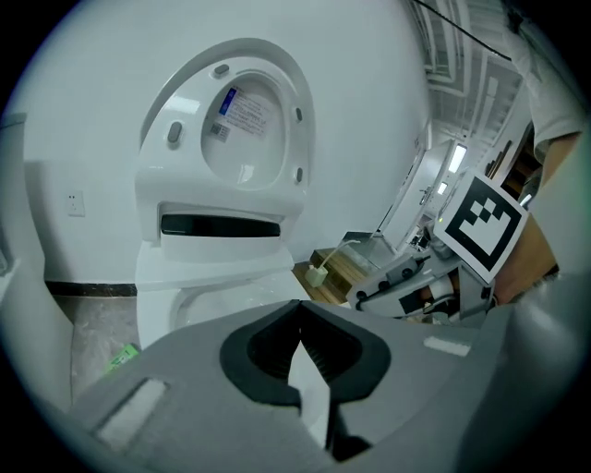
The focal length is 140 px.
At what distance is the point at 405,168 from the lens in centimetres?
137.7

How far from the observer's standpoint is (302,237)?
92.0 centimetres

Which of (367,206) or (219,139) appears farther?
(367,206)

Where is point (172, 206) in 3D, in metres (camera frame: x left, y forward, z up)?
(0.243, 0.216, 0.055)

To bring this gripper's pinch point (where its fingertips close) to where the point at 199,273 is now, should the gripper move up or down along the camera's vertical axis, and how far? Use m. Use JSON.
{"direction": "down", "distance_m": 0.032}

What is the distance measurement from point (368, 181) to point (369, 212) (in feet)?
1.40

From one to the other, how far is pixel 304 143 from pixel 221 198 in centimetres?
27.1

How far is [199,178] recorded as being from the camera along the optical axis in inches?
8.36

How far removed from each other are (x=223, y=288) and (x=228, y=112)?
1.598 feet

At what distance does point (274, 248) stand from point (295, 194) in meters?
0.17

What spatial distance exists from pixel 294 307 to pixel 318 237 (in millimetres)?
951

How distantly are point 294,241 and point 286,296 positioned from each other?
0.52 m

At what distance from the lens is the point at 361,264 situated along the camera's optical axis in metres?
1.15

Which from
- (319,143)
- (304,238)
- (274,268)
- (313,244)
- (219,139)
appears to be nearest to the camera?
(219,139)

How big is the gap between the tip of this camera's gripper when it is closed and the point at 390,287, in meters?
0.10

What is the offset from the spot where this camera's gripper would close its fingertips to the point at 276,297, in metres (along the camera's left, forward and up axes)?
(0.068, 0.288, -0.137)

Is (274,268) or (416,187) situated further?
(416,187)

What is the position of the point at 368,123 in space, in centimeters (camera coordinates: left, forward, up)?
(-44.5, 66.4, 68.4)

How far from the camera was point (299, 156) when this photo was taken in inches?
13.85

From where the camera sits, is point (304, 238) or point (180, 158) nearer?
point (180, 158)

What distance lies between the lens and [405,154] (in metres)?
1.20

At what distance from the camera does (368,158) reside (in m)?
0.86

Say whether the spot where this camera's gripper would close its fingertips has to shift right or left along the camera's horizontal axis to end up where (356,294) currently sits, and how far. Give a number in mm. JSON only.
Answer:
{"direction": "right", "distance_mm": 70}

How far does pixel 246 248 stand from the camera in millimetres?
337

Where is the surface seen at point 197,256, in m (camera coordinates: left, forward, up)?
(0.214, 0.261, -0.048)

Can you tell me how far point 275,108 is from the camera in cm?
31.4

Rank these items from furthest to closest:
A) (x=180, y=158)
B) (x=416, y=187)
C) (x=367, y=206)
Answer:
1. (x=416, y=187)
2. (x=367, y=206)
3. (x=180, y=158)
